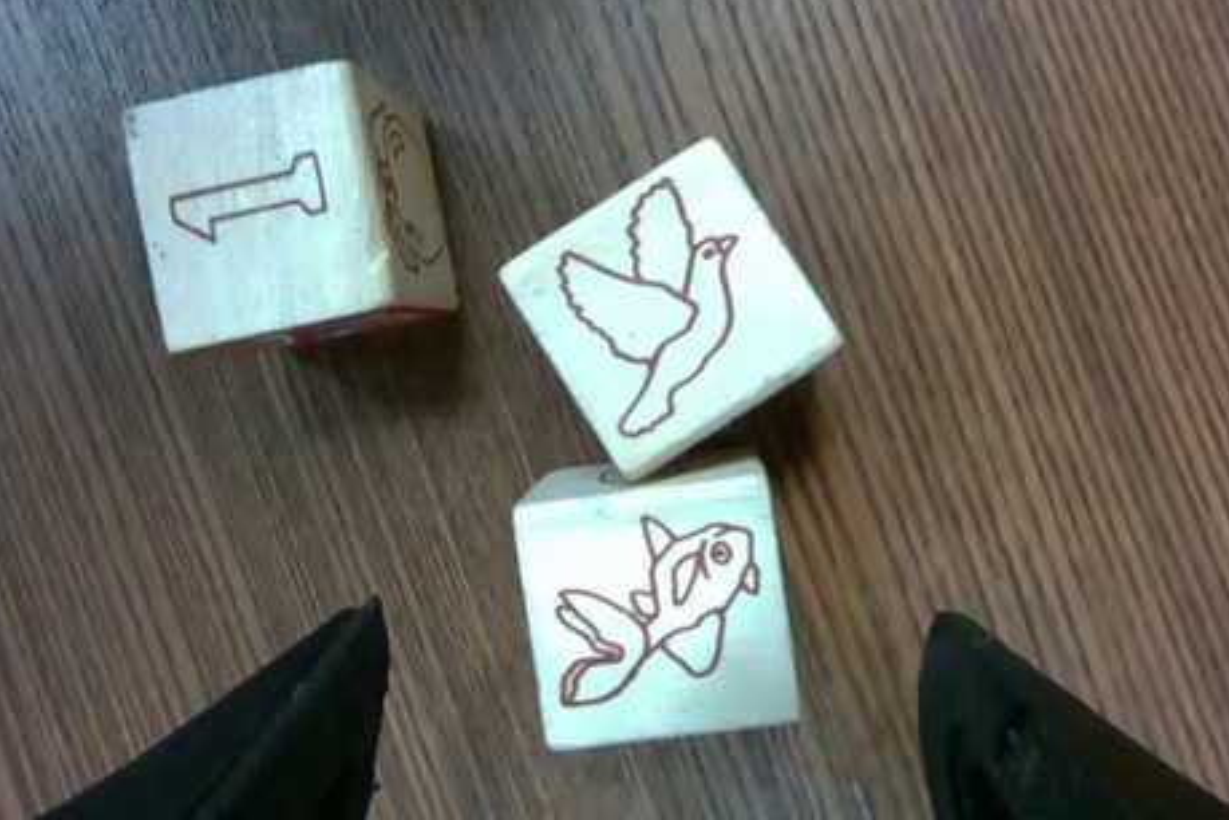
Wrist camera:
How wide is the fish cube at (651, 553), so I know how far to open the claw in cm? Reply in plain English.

Roughly 2.9 cm.

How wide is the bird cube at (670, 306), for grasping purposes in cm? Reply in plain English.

I'd put it at 2.9 cm.

